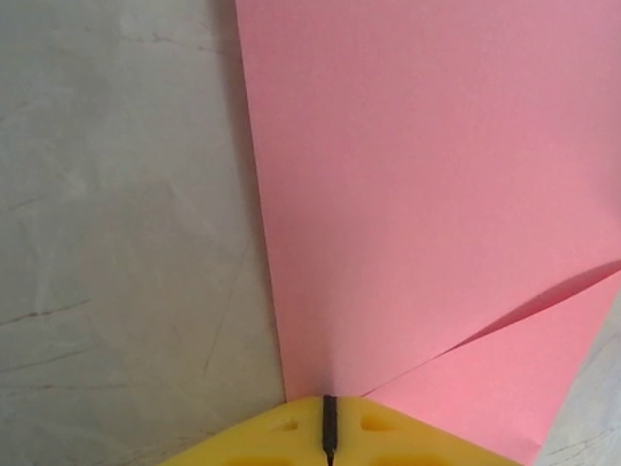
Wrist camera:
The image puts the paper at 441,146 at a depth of 3.5 inches.
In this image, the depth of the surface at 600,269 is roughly 5.0 inches.
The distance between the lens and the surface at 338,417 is 3.1 inches.
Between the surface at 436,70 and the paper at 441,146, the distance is 0.5 inches.
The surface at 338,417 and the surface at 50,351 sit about 1.6 inches from each other.
